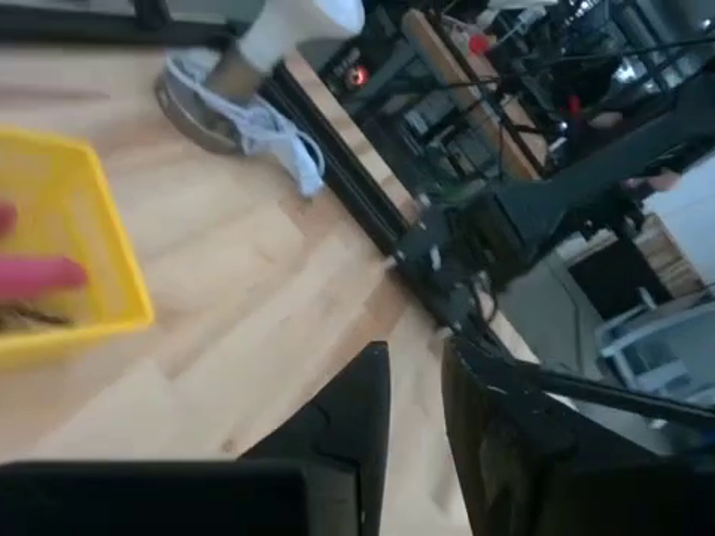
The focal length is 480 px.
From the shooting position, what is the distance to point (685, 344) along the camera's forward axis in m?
2.324

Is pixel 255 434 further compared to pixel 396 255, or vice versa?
pixel 396 255

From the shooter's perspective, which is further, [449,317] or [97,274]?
[449,317]

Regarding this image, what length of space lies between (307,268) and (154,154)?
161 millimetres

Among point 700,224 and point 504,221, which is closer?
point 504,221

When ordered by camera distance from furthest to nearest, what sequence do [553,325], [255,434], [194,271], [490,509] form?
[553,325] → [194,271] → [255,434] → [490,509]

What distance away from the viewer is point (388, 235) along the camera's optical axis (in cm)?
57.1

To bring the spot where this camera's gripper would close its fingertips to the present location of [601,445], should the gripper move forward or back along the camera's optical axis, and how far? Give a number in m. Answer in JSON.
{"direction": "back", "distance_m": 0.050}

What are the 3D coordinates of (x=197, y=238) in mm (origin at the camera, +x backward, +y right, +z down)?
(-376, -123, -22)

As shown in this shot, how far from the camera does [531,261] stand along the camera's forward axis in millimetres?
519

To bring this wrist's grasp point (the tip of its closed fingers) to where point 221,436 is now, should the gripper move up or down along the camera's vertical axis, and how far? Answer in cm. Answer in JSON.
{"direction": "down", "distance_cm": 8.5}

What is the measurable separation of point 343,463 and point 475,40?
2.244 metres

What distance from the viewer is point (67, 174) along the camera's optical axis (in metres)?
0.272

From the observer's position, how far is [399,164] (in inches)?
101.67

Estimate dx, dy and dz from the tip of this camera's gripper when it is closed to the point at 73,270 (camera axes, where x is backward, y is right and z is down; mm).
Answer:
(-144, -161, -19)

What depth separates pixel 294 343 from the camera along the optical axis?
391 millimetres

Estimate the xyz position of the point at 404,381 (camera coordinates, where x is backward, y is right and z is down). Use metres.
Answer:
(-0.474, 0.047, 0.112)

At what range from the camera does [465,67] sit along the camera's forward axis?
1.740m

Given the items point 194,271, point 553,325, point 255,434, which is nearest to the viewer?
point 255,434

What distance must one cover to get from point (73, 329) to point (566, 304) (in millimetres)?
4005

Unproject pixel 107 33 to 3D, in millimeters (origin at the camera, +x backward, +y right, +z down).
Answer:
(-408, -207, -195)

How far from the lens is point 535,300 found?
129.63 inches

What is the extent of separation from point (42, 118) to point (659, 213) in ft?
14.485

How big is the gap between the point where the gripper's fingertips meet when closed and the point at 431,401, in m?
0.400

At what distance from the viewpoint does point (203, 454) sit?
0.941ft

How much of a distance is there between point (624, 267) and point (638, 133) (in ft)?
13.115

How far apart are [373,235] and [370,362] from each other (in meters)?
0.488
